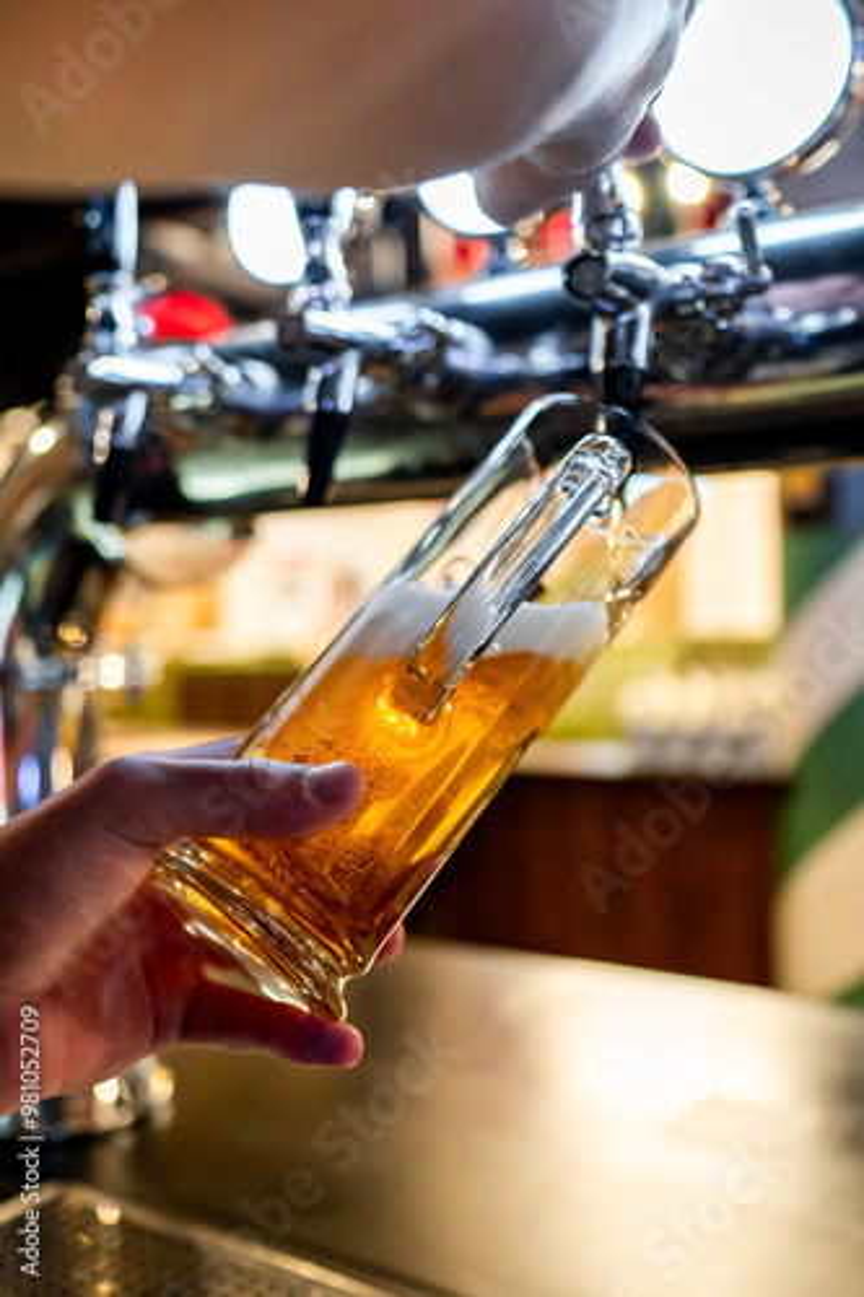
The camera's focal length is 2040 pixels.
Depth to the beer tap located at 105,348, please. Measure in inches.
36.2
